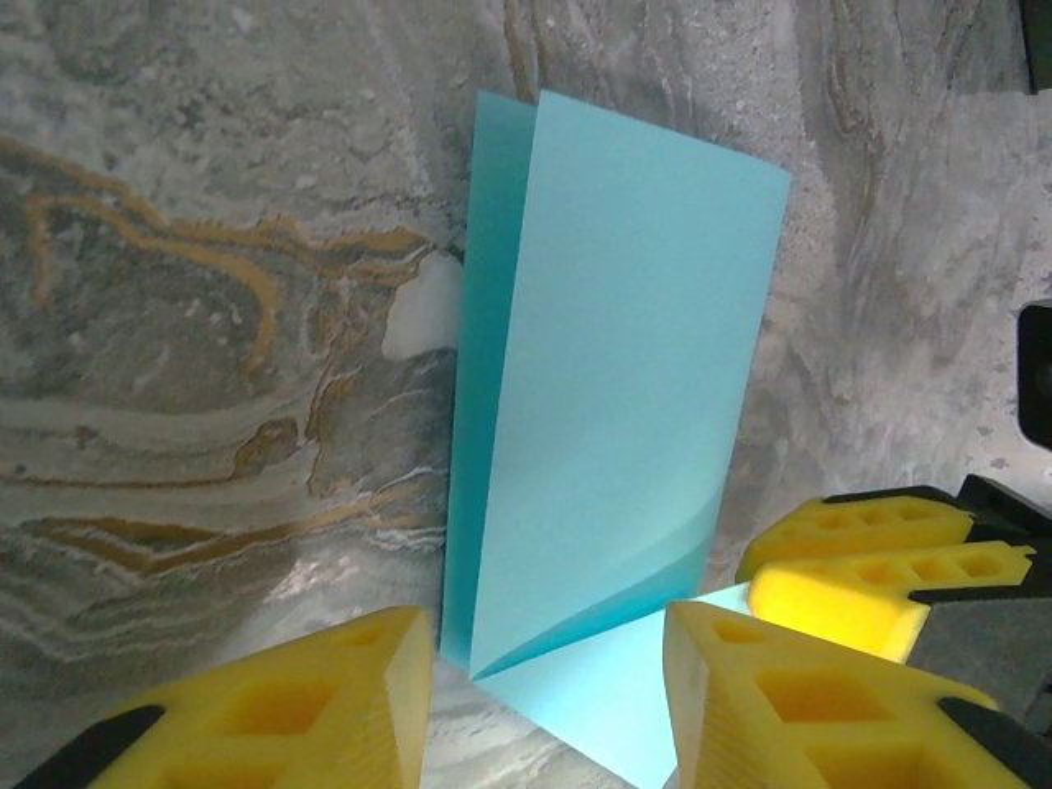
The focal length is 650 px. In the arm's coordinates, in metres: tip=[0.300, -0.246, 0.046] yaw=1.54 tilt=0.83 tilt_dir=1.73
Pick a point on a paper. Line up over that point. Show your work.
Paper: pixel (609, 378)
Spot straight below the gripper: (408, 556)
Gap right in the image ≈ 0.039 m
Gap up in the image ≈ 0.027 m
Image right, in the arm's axes = (cos(yaw), sin(yaw)) = (cos(1.54), sin(1.54)) = (0.031, 1.000)
Image up, in the arm's axes = (-sin(yaw), cos(yaw)) = (-1.000, 0.031)
Move = gap right × image right + gap up × image up = 0.039 × (0.031, 1.000) + 0.027 × (-1.000, 0.031) = (-0.026, 0.040) m
Goal = tip + move = (0.300, -0.246) + (-0.026, 0.040) = (0.274, -0.206) m
Distance to move = √((-0.026)² + 0.040²) = 0.048 m
Lined up to begin with (within 0.02 m)? 0.048 ≥ 0.02, so no
